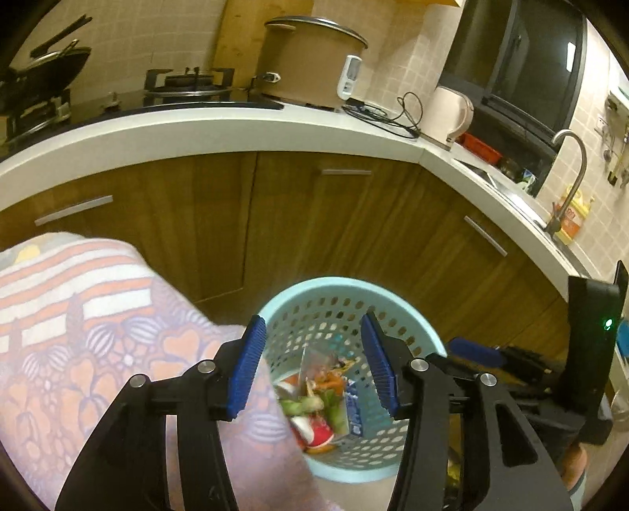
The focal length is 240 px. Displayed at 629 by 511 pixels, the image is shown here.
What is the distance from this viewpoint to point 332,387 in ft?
1.230

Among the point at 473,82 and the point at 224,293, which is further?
the point at 473,82

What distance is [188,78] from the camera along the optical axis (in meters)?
0.363

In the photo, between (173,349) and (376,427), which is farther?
(376,427)

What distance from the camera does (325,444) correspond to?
1.008ft

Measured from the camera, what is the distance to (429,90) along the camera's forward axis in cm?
88.6

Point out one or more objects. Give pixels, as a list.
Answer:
- green light [608,323]

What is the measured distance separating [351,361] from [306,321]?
146 millimetres

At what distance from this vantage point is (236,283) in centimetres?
54.1

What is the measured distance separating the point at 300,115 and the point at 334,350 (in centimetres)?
43.1

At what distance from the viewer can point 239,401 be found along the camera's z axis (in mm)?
70

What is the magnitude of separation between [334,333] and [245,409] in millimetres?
276

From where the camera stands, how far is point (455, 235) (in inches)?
21.73

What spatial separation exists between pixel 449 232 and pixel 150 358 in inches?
25.90

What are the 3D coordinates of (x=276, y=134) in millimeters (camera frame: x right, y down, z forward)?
(-56, -189, 325)

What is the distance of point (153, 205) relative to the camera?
295 millimetres

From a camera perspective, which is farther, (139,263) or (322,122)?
(322,122)

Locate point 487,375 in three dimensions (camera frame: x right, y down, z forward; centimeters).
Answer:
(6.5, 4.3, 6.6)
